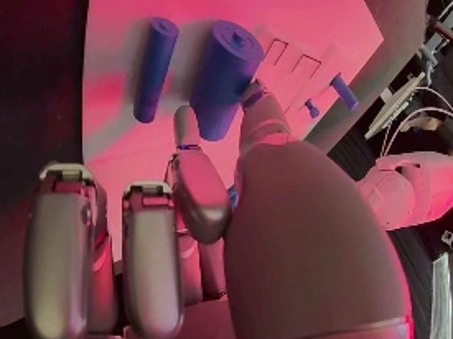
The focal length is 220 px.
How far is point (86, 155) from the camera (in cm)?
12.8
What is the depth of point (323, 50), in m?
0.211
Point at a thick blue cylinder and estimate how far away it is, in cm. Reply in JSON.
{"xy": [221, 78], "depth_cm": 11.8}
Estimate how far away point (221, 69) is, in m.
0.115
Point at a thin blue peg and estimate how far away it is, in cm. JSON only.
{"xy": [154, 69], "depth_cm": 10.1}
